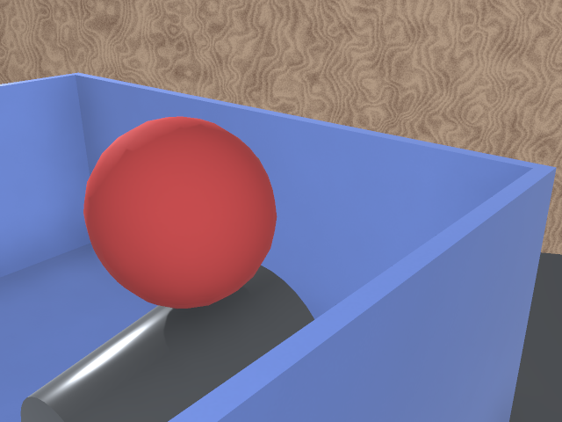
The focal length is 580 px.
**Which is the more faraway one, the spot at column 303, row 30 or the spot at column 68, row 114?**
spot at column 303, row 30

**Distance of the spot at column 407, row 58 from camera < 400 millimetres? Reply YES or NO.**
NO.

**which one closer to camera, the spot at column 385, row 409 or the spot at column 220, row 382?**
spot at column 385, row 409

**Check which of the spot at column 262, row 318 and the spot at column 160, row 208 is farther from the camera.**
spot at column 262, row 318

